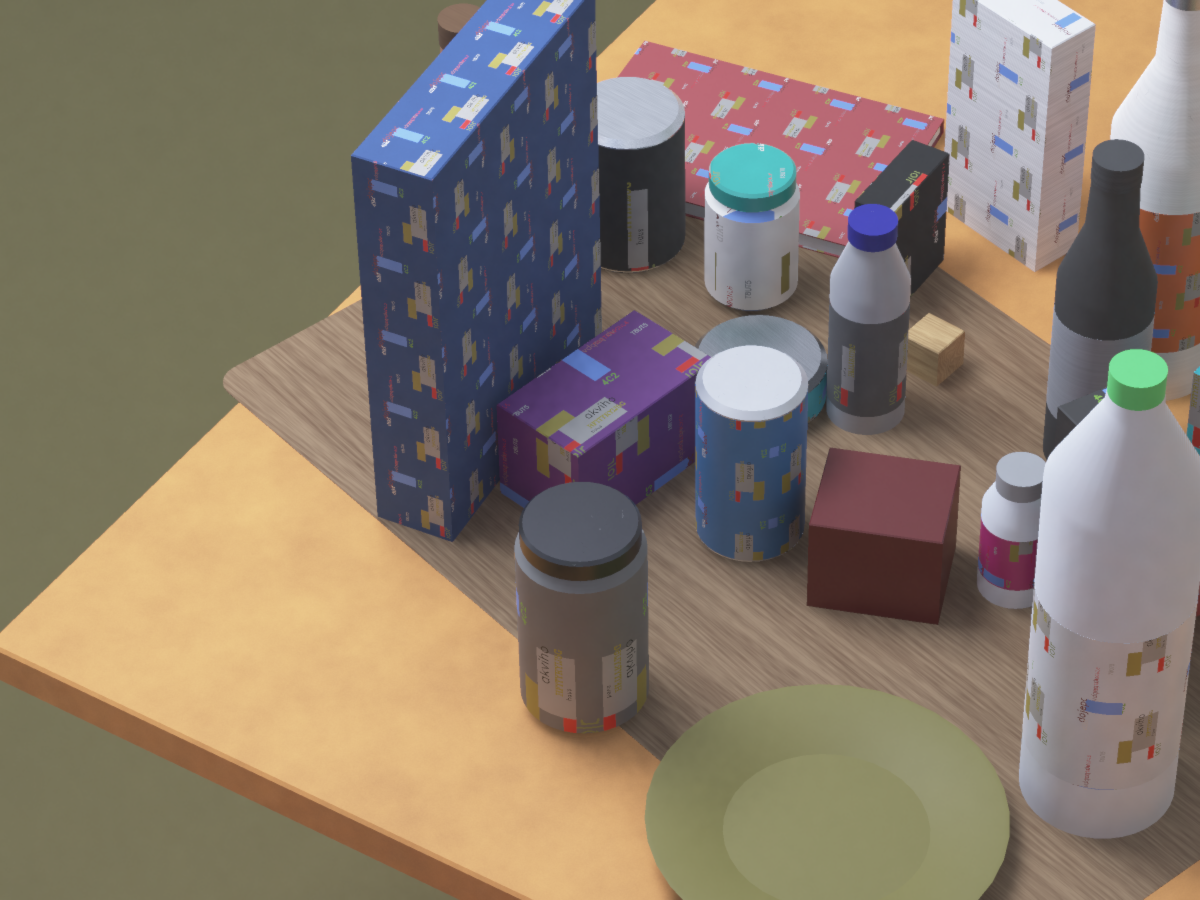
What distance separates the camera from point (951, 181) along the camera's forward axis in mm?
2595

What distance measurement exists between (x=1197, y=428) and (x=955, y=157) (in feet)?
0.975

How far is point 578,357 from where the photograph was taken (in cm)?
240.2

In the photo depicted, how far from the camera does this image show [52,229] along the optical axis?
3602 millimetres

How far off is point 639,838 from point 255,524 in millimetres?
348

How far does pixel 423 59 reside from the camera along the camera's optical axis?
3.783 meters

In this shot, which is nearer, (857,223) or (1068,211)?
(857,223)

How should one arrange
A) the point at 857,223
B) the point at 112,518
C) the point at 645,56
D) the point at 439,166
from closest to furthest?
the point at 439,166 < the point at 857,223 < the point at 645,56 < the point at 112,518

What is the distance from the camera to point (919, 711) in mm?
2258

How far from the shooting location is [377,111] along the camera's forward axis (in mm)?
3724

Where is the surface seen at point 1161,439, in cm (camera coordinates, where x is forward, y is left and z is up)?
(203.9, -29.0, 0.5)

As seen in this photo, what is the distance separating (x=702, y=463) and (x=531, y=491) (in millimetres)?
118

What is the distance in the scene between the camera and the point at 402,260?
88.67 inches

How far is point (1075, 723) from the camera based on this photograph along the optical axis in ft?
7.054

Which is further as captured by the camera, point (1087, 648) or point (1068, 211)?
point (1068, 211)

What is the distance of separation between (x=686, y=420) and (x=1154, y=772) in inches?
15.46

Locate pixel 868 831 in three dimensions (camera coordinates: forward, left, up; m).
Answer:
(2.207, -0.150, -0.213)
